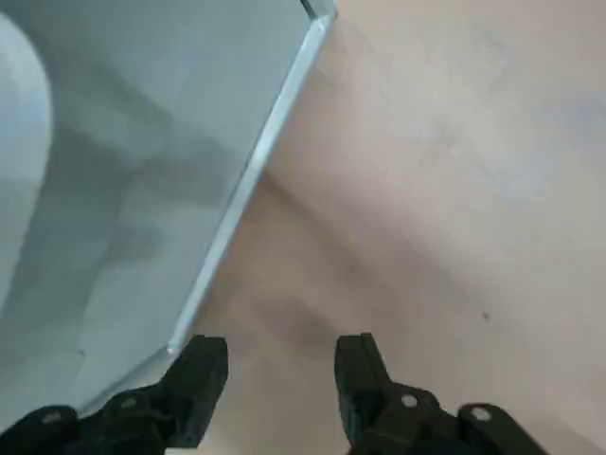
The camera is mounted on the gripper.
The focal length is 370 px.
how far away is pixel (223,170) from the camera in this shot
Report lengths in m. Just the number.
0.264
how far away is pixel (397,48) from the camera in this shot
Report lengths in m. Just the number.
0.271
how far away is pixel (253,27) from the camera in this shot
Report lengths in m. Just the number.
0.201
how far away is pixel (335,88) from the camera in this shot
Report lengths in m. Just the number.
0.286
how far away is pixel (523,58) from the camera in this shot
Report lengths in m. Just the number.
0.252
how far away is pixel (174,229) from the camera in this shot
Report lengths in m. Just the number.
0.243
